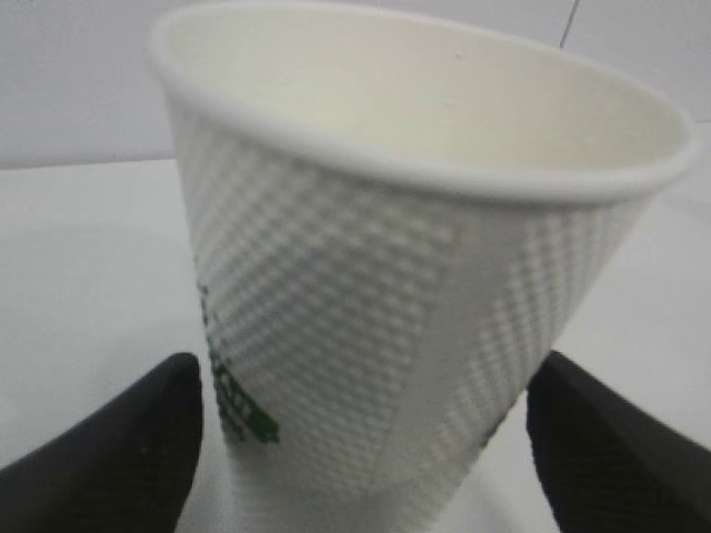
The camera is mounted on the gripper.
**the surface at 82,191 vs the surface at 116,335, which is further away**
The surface at 82,191 is deeper.

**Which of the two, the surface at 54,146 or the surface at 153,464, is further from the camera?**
The surface at 54,146.

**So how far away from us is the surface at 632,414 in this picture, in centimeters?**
Looks like 9.1 centimeters.

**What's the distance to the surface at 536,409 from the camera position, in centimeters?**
11.4 centimeters from the camera.

